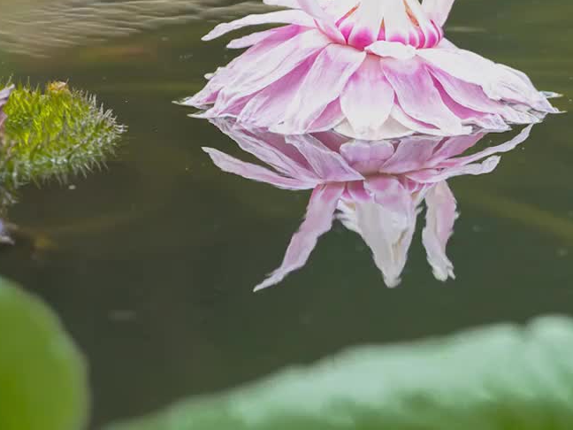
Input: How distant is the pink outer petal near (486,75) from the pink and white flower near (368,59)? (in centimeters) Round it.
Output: 9 centimeters.
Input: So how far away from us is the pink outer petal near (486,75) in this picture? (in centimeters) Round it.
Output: 149 centimeters.
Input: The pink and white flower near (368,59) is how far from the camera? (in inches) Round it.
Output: 57 inches.
